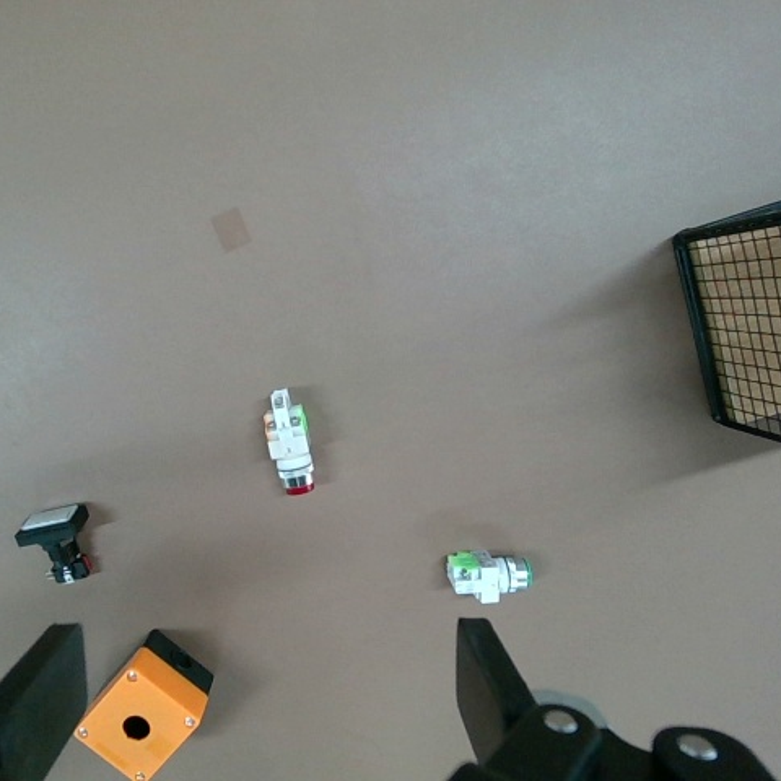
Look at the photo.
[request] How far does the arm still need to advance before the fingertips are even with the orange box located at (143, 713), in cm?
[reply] 31.0
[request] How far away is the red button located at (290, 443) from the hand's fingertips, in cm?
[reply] 32.1
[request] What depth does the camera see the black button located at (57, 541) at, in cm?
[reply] 50.6
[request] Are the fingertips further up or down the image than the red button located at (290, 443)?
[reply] down
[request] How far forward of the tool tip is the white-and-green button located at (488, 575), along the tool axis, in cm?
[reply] 32.7
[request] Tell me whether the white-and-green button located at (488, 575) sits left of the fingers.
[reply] no
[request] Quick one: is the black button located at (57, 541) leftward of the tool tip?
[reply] yes
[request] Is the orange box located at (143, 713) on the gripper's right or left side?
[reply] left
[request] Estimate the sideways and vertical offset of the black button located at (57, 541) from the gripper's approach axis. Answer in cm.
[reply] left by 19.7; down by 8.3
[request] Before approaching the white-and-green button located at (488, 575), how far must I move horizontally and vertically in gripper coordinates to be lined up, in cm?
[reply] right by 14.8; down by 10.8
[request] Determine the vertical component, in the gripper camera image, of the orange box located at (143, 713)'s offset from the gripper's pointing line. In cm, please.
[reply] down by 21.4
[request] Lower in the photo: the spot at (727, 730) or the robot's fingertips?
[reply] the spot at (727, 730)
